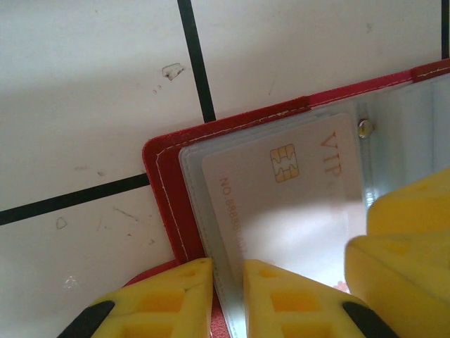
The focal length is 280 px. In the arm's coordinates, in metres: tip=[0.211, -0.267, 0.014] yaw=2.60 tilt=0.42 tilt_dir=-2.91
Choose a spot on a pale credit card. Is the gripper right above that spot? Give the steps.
Pale credit card: pixel (285, 188)
Where the gripper would land: (227, 272)
Error right in the image ≈ 0.019 m
Error up in the image ≈ 0.028 m
Image right, in the arm's axes = (cos(yaw), sin(yaw)) = (cos(2.60), sin(2.60)) = (-0.857, 0.516)
Image up, in the arm's axes = (-sin(yaw), cos(yaw)) = (-0.516, -0.857)
Move = error right × image right + error up × image up = 0.019 × (-0.857, 0.516) + 0.028 × (-0.516, -0.857) = (-0.031, -0.014) m
Target = tip + move = (0.211, -0.267) + (-0.031, -0.014) = (0.180, -0.281) m
Length of the move = √((-0.031)² + (-0.014)²) = 0.034 m
Lined up (within 0.02 m)? 0.034 ≥ 0.02, so no
